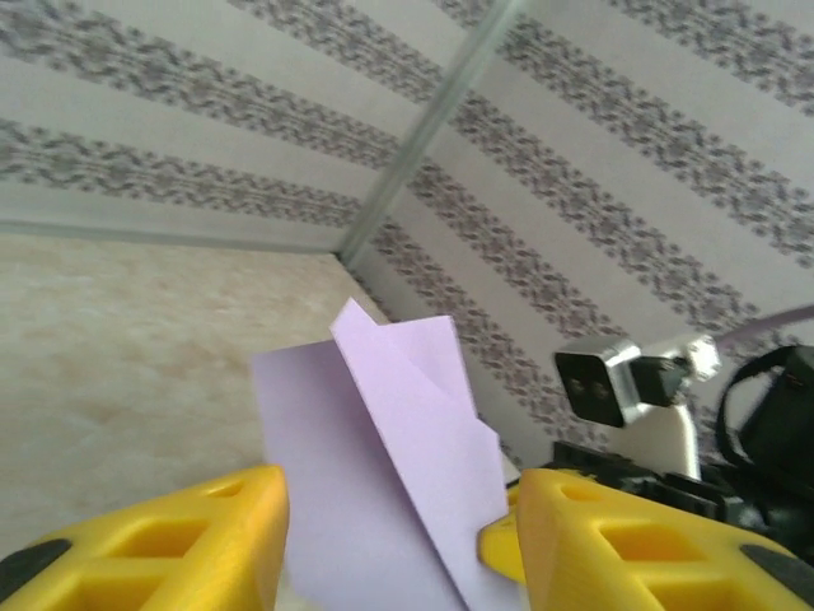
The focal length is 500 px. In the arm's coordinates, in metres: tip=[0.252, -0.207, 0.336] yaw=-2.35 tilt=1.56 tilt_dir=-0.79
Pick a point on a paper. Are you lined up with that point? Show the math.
Paper: at (394, 471)
Spot straight below the gripper: below the image
Error right in the image ≈ 0.045 m
Error up in the image ≈ 0.092 m
Image right, in the arm's axes = (cos(yaw), sin(yaw)) = (cos(-2.35), sin(-2.35)) = (-0.703, -0.711)
Image up, in the arm's axes = (-sin(yaw), cos(yaw)) = (0.711, -0.703)
Move = error right × image right + error up × image up = 0.045 × (-0.703, -0.711) + 0.092 × (0.711, -0.703) = (0.034, -0.097) m
Target = tip + move = (0.252, -0.207) + (0.034, -0.097) = (0.286, -0.304) m
Distance to move = √(0.034² + (-0.097)²) = 0.103 m
Lined up (within 0.02 m)? 0.103 ≥ 0.02, so no
